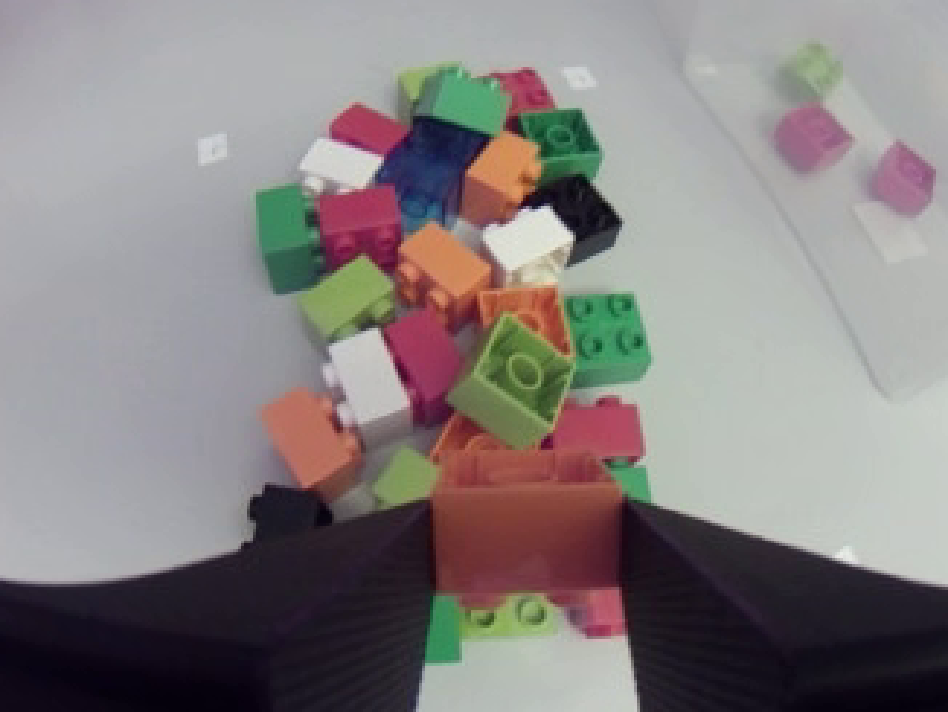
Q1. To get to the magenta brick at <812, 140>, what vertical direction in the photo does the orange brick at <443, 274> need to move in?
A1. Up.

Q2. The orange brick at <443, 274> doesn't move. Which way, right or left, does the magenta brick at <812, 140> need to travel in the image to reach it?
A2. Left.

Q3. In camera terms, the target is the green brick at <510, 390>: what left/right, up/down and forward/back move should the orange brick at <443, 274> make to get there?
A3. Right 0.026 m / down 0.040 m / back 0.029 m.

